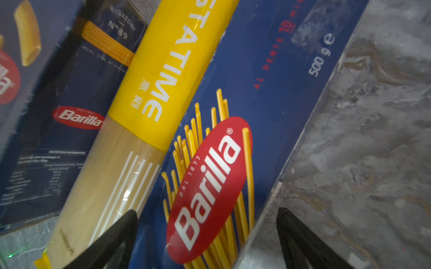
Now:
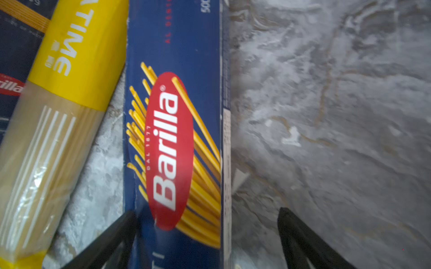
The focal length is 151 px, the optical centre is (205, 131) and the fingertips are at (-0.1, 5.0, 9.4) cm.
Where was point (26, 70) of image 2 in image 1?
[107, 104]
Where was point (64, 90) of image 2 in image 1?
[152, 137]
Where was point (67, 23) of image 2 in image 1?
[160, 63]
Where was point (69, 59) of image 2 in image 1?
[161, 103]
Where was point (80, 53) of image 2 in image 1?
[173, 97]
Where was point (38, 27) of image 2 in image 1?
[122, 60]
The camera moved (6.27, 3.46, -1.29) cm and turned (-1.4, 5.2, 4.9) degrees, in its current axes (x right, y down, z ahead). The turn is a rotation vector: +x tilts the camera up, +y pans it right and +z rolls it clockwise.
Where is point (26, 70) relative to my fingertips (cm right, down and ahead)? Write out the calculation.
In image 1: (107, 104)
Lens distortion: small
Corrected for the turn = (107, 104) rotated by (1.4, -5.2, -4.9) degrees = (83, 108)
Parallax in x = 83 − 26 = 57 px
Pixels from centre = 83 − 205 = -122 px
Depth = (focal length × move right − pixels from centre × move ahead) / parallax = (151 × 6.27 − (-122) × (-1.29)) / 57 = (946.77 − 157.38) / 57 = 789.39 / 57 = 13.8 cm
Right of the camera ≈ -16.4 cm
Down from the camera ≈ -5.3 cm
From the fingertips = (right, down, depth) − fingertips = (-16.4, -5.3, 13.8) − (-0.1, 5.0, 9.4) = (-16.3, -10.3, 4.4) cm
Would closing now pinch that exact spot? no
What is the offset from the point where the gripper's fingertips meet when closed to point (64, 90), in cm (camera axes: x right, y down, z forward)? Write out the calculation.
In image 1: (152, 137)
Lens distortion: small
Corrected for the turn = (152, 137) rotated by (1.4, -5.2, -4.9) degrees = (137, 139)
Parallax in x = 137 − 64 = 73 px
Pixels from centre = 137 − 205 = -68 px
Depth = (focal length × move right − pixels from centre × move ahead) / parallax = (151 × 6.27 − (-68) × (-1.29)) / 73 = (946.77 − 87.72) / 73 = 859.05 / 73 = 11.8 cm
Right of the camera ≈ -11.0 cm
Down from the camera ≈ -3.0 cm
From the fingertips = (right, down, depth) − fingertips = (-11.0, -3.0, 11.8) − (-0.1, 5.0, 9.4) = (-10.9, -8.0, 2.4) cm
Would closing now pinch that exact spot? no
